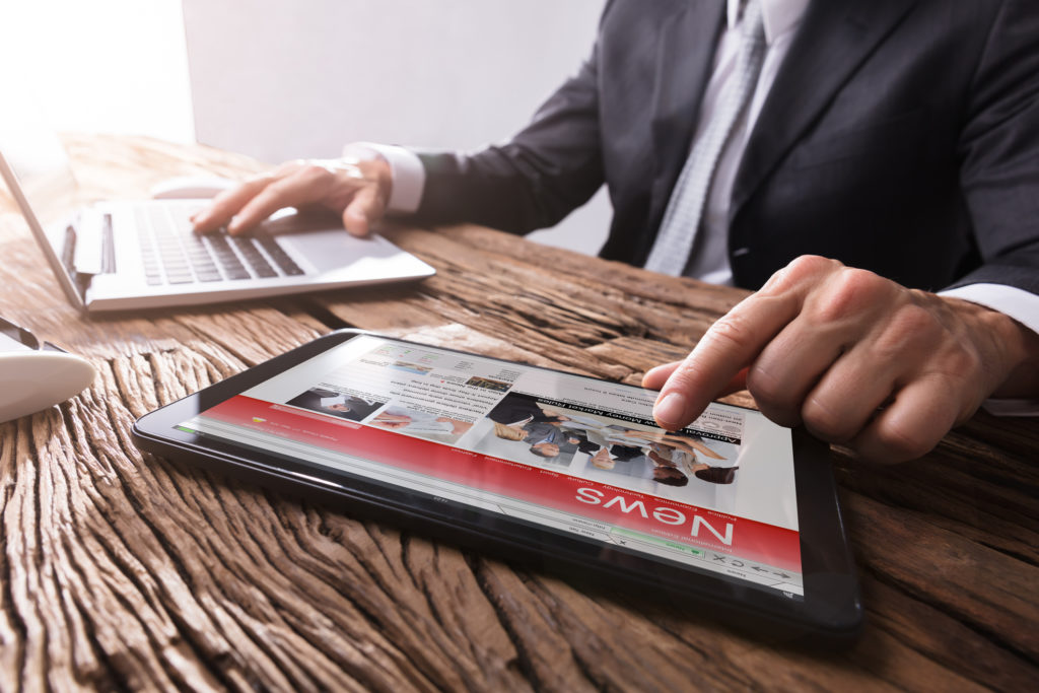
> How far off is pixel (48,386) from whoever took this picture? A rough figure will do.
approx. 526 mm
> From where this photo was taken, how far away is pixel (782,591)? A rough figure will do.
approx. 388 mm
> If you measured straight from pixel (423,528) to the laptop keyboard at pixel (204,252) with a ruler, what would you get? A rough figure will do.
approx. 584 mm
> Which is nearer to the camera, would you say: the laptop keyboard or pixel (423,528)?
pixel (423,528)
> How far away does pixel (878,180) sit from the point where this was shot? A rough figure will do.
approx. 1067 mm
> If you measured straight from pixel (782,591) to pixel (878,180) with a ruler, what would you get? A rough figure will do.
approx. 871 mm
